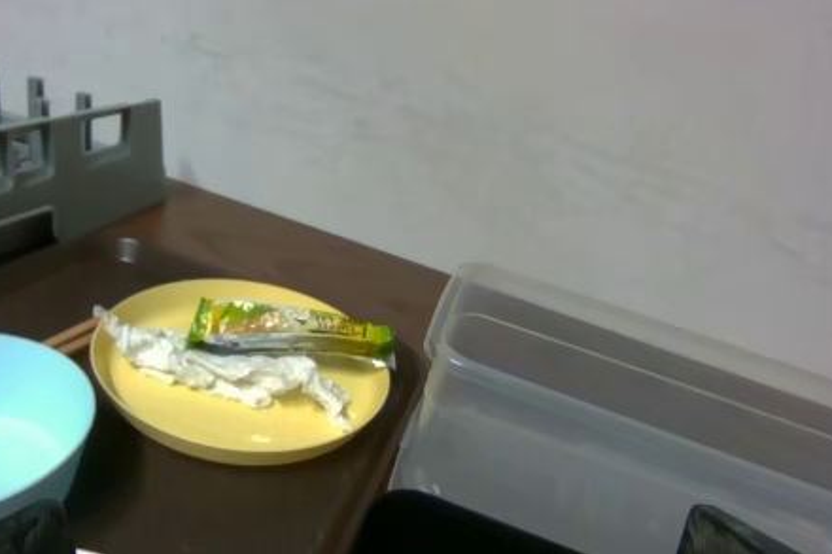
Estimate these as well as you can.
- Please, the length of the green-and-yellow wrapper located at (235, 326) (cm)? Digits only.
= 13.1
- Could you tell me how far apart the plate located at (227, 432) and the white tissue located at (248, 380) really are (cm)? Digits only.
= 4.9
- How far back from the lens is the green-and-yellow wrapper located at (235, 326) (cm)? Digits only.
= 39.0
